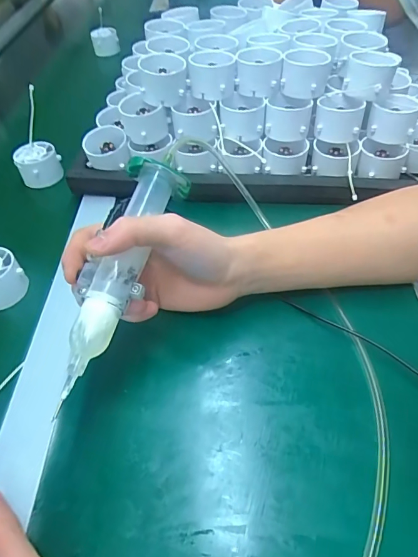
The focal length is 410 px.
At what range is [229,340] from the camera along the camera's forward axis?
1.102 ft

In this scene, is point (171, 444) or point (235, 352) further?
point (235, 352)

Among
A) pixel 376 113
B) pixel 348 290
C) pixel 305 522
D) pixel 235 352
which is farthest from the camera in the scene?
pixel 376 113

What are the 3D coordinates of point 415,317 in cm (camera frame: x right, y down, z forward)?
(17.9, 3.4, 35.2)

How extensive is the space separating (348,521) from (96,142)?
1.421ft

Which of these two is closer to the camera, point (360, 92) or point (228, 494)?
point (228, 494)

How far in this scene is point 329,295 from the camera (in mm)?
358

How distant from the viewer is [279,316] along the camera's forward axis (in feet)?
1.140

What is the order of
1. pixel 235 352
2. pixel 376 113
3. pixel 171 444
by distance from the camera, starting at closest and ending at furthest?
1. pixel 171 444
2. pixel 235 352
3. pixel 376 113

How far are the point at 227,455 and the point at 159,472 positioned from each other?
47mm

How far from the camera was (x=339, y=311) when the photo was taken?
345 millimetres

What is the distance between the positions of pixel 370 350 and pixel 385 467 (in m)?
0.089

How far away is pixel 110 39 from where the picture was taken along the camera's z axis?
2.624 ft

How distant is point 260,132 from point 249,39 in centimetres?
12.2

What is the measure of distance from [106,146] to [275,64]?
0.676ft

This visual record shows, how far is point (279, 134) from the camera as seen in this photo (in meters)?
0.445

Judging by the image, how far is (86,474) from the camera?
0.267 m

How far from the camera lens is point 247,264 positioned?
31.9 cm

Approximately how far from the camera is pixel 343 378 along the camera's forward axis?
1.035ft

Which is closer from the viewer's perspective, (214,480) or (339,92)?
(214,480)

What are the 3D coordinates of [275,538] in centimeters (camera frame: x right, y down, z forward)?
(4.0, 15.8, 24.7)

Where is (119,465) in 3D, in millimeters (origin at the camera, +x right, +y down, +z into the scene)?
(-60, 126, 274)

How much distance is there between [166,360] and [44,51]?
81.2cm
